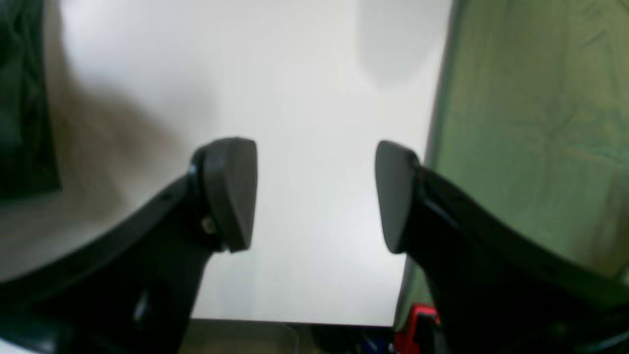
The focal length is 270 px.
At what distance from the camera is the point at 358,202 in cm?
24.8

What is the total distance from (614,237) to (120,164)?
51.2cm

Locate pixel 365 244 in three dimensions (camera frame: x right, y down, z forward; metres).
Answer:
(0.048, 0.063, 0.251)

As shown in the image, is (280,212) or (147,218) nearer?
(147,218)

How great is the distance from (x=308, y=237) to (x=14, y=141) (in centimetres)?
22.4

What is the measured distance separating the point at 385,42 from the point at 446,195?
0.216 m

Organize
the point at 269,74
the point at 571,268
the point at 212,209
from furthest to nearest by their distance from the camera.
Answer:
the point at 269,74 → the point at 212,209 → the point at 571,268

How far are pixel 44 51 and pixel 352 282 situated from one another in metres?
0.299

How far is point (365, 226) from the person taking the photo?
251 millimetres

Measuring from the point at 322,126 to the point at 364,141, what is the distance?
41 millimetres

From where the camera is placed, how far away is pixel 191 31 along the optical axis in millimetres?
208

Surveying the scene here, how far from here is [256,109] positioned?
0.223 m

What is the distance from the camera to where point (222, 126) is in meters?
0.217

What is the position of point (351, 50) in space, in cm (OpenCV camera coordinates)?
(3.2, -11.3, 24.0)

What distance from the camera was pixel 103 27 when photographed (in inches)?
7.65

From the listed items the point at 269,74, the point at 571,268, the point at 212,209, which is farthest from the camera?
the point at 269,74

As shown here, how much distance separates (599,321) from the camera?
4.0cm

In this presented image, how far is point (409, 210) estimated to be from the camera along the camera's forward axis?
0.081 meters

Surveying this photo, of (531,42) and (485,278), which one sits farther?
(531,42)

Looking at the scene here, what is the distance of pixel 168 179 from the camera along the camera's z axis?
0.209 meters

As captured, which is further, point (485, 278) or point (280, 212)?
point (280, 212)

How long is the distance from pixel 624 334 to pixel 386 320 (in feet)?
0.819

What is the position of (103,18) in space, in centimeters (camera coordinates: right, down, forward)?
(-15.4, -11.6, 19.4)
